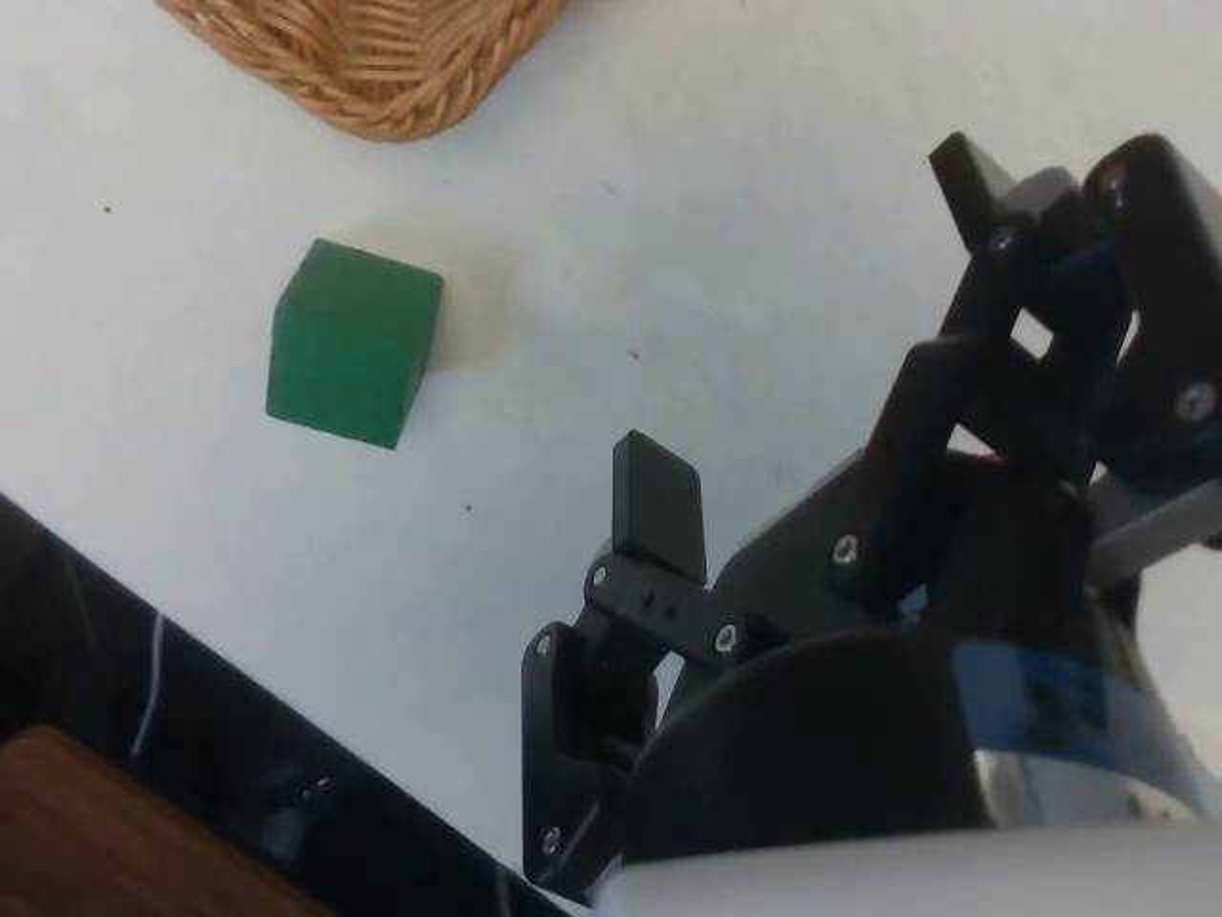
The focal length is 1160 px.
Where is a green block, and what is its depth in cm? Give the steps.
Position in the image: (354, 323)
Endpoints: (323, 431), (373, 257)
Apparent size = sqrt((373 - 323)^2 + (431 - 257)^2) = 181 px
Physical size: about 6.7 cm
Depth = focal length * physical size / apparent size = 1160 * 6.7 / 181 = 42.9 cm
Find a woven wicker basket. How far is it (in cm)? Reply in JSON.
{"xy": [384, 67], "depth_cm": 34.2}
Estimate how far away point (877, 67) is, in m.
0.37
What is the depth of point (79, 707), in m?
1.23
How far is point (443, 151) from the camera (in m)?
0.41
